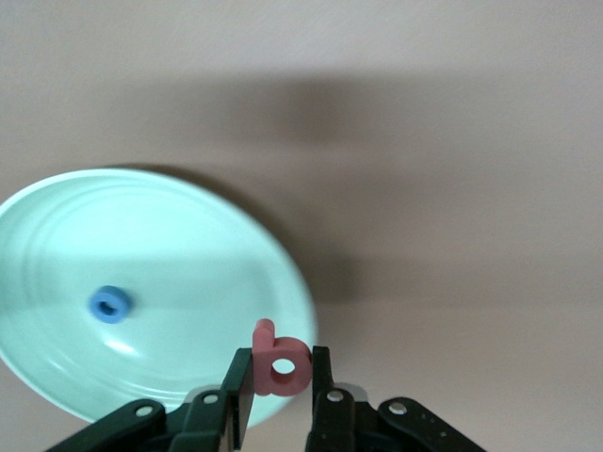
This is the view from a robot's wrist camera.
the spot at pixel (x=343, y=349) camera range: 25.0 centimetres.
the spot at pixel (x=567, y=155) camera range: 19.0 centimetres.
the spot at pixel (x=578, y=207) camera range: 20.1 centimetres.
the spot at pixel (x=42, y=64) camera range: 18.0 centimetres.
